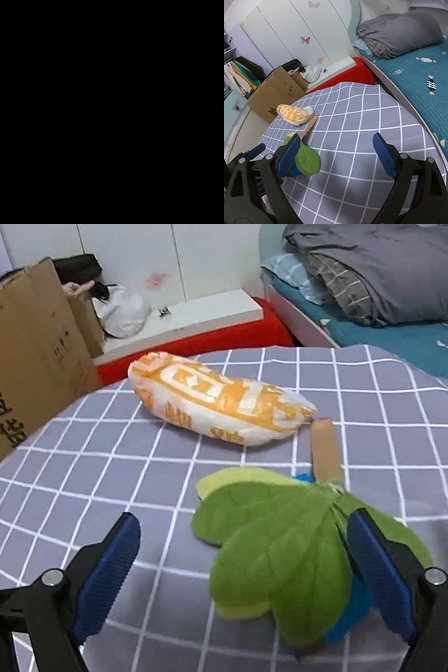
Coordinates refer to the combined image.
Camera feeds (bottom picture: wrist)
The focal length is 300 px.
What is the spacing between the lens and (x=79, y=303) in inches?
35.55

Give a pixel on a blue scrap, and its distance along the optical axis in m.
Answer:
(348, 612), 0.110 m

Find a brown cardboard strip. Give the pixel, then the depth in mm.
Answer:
[325, 450], 185 mm

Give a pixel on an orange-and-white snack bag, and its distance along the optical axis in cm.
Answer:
[220, 401], 18.5 cm

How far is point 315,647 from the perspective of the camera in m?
0.114

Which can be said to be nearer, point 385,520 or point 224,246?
point 385,520

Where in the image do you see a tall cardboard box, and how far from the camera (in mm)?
(4, 371), 619 mm

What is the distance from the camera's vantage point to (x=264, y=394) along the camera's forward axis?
18.7cm

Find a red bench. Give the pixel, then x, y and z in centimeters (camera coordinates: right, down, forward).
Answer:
(201, 337), at (-8.8, -41.2, 107.8)

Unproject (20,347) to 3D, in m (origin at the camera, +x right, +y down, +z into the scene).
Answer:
(-0.510, -0.238, 0.595)

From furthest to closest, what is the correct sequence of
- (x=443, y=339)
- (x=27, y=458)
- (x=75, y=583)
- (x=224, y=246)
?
(x=224, y=246)
(x=443, y=339)
(x=27, y=458)
(x=75, y=583)

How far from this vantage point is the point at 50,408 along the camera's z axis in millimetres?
745

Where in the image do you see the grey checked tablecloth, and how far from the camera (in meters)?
(93, 460), 0.222 meters

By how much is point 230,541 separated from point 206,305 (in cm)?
125.8

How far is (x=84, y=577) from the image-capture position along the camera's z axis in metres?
0.075

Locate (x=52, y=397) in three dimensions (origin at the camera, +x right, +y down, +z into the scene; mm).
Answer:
(-471, -132, 725)

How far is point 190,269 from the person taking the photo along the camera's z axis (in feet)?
3.883

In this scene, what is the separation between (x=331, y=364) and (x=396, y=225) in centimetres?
123.7

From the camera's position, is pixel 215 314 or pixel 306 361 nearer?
pixel 306 361

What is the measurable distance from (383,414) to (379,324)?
780mm

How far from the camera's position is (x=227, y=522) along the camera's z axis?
0.149 metres

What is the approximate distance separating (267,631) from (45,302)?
2.904 ft

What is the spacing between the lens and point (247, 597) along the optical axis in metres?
0.110
